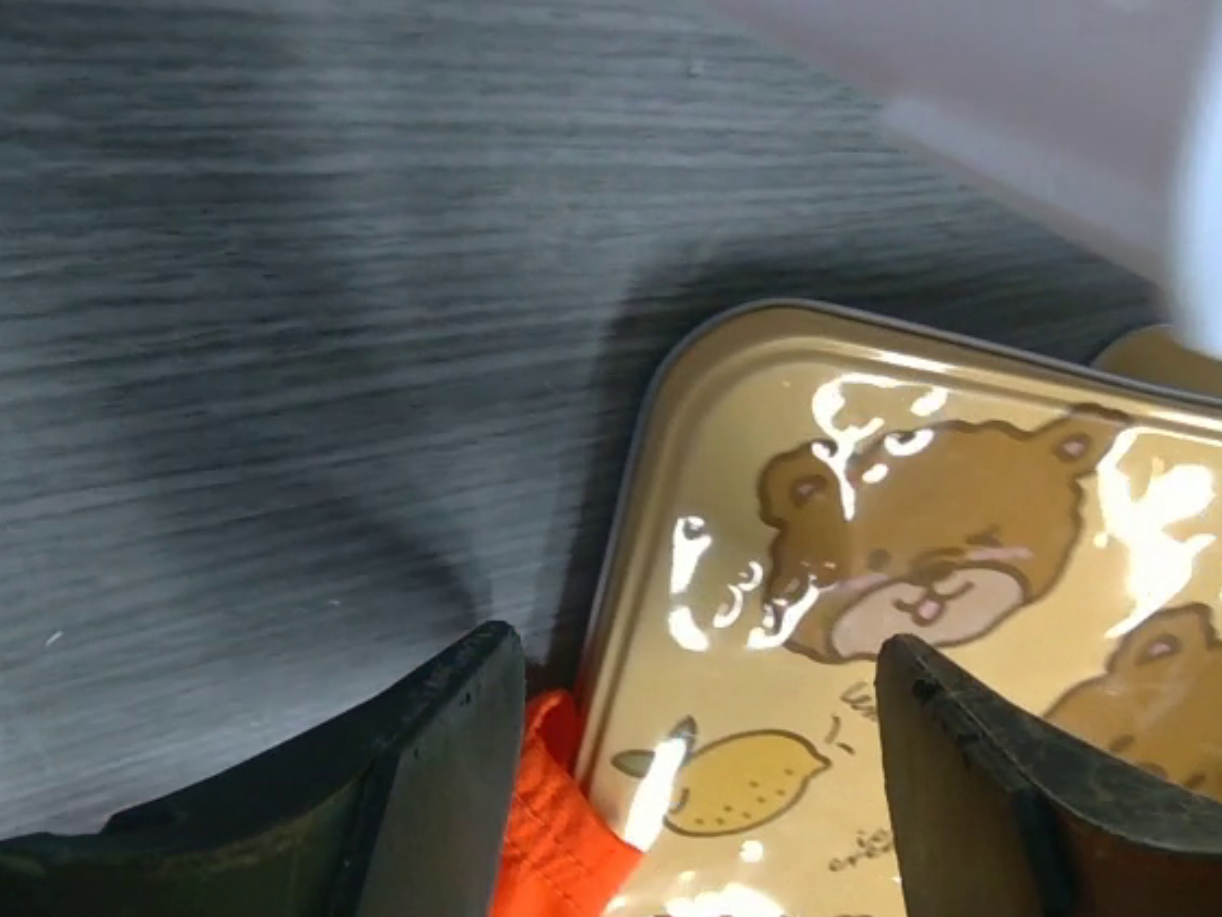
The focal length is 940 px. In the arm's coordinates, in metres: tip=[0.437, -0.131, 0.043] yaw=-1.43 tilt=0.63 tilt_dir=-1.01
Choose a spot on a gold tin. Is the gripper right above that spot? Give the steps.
Gold tin: at (1190, 565)
Spot straight below the gripper: (685, 630)
Gap right in the picture: about 0.088 m
Gap up in the picture: about -0.002 m
Picture right, in the arm's axes = (cos(yaw), sin(yaw)) = (cos(-1.43), sin(-1.43)) = (0.140, -0.990)
Picture up, in the arm's axes = (-sin(yaw), cos(yaw)) = (0.990, 0.140)
Move = gap right * picture right + gap up * picture up = 0.088 * (0.140, -0.990) + (-0.002) * (0.990, 0.140) = (0.010, -0.087) m
Target = tip + move = (0.437, -0.131) + (0.010, -0.087) = (0.447, -0.218) m
Length of the move = sqrt(0.010^2 + (-0.087)^2) = 0.088 m
Lined up (within 0.02 m)? 0.088 >= 0.02, so no
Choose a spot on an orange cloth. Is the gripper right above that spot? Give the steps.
Orange cloth: at (567, 861)
Spot straight below the gripper: (685, 630)
Gap right in the picture: about -0.025 m
Gap up in the picture: about -0.037 m
Picture right, in the arm's axes = (cos(yaw), sin(yaw)) = (cos(-1.43), sin(-1.43)) = (0.140, -0.990)
Picture up, in the arm's axes = (-sin(yaw), cos(yaw)) = (0.990, 0.140)
Move = gap right * picture right + gap up * picture up = -0.025 * (0.140, -0.990) + (-0.037) * (0.990, 0.140) = (-0.040, 0.020) m
Target = tip + move = (0.437, -0.131) + (-0.040, 0.020) = (0.397, -0.111) m
Length of the move = sqrt((-0.040)^2 + 0.020^2) = 0.045 m
Lined up (within 0.02 m)? 0.045 >= 0.02, so no
